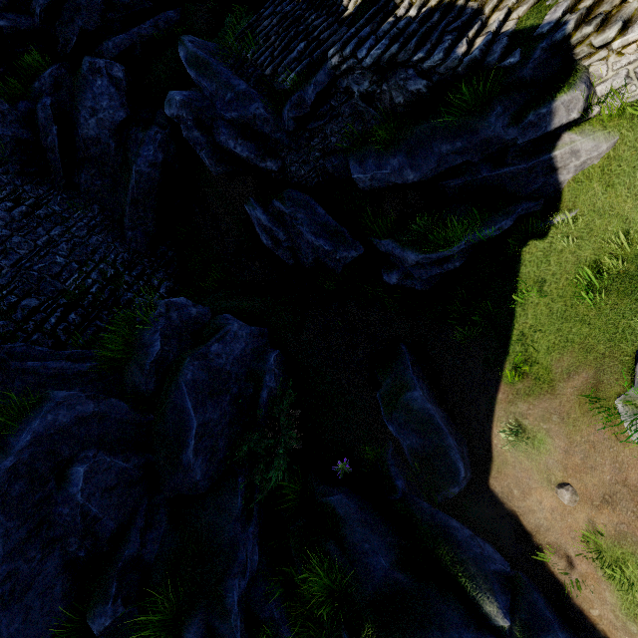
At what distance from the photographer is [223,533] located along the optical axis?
237 inches

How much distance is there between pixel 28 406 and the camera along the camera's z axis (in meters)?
5.82

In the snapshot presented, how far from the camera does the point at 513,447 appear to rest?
19.4 feet

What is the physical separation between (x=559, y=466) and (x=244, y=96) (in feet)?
39.5

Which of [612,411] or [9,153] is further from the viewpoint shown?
[9,153]

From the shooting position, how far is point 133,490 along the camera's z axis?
6.27 m

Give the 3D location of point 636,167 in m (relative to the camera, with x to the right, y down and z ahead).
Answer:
(5.46, -2.60, 5.49)

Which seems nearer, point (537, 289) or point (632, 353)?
point (632, 353)

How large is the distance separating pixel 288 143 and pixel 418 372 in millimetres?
7943

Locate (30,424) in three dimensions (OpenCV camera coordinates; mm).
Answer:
(-5160, 1880, 5703)

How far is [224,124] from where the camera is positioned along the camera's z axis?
33.5 ft

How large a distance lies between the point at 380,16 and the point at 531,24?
11.0 ft

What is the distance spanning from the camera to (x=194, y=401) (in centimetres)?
690

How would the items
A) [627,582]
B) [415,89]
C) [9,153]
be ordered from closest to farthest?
[627,582], [415,89], [9,153]

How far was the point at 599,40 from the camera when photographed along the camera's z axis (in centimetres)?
518

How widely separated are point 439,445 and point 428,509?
1.27 metres

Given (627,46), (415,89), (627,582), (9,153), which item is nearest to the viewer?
(627,582)

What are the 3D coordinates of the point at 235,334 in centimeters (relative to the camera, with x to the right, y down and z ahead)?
(-222, 41, 852)

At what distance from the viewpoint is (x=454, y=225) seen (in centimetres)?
738

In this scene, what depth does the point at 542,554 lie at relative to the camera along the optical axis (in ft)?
18.8

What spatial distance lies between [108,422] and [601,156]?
35.8 feet

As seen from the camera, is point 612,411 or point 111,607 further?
point 111,607

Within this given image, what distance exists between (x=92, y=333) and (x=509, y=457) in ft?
38.4
